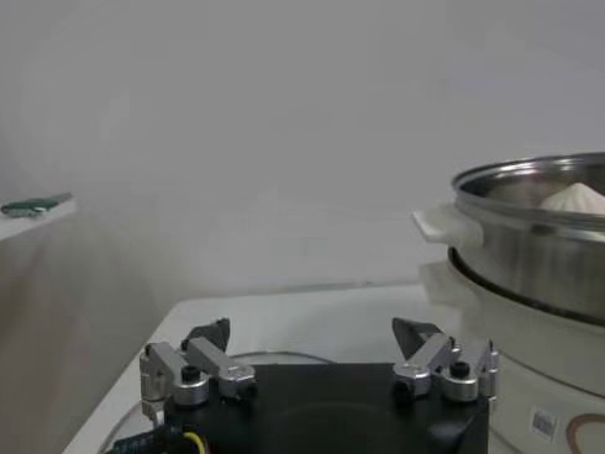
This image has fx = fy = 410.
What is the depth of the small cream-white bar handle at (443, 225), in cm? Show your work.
True span: about 5.2 cm
Endpoints: (416, 225), (480, 225)
Apparent span = 480 - 416 = 64 px
Depth = focal length * true span / apparent span = 410 * 5.2 / 64 = 33.3 cm
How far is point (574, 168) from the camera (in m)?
0.46
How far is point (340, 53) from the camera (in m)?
0.61
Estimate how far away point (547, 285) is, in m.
0.28
